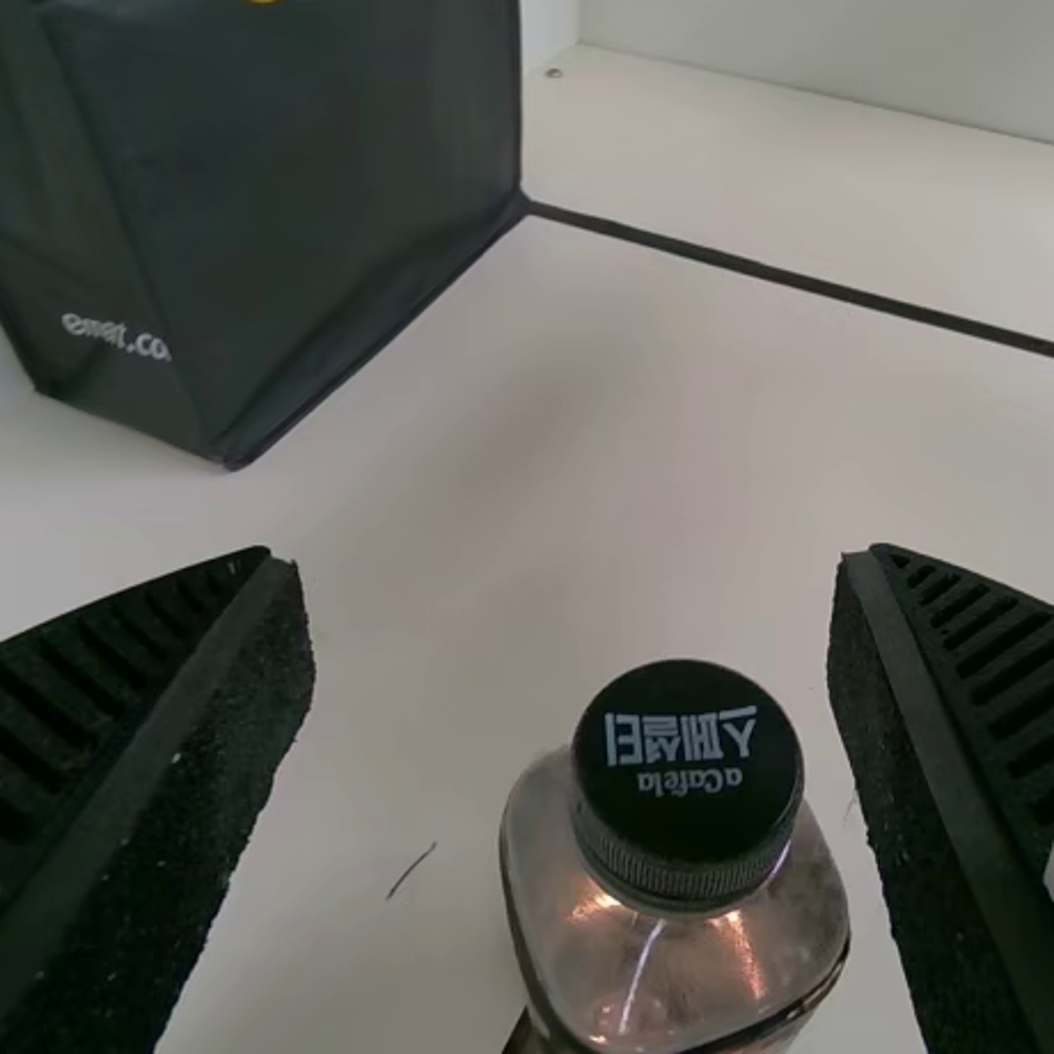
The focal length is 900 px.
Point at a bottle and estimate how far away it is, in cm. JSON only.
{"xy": [679, 910], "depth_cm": 14.6}
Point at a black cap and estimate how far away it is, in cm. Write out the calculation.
Pixel: (688, 761)
Opposite edges: (687, 661), (687, 906)
Span in pixels = 906 − 661 = 245 px
Real span ≈ 4.0 cm
Depth = focal length × real span / span in pixels = 900 × 4.0 / 245 = 14.7 cm
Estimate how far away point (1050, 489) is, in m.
0.433
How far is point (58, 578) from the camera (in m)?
0.374
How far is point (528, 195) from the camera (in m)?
0.615
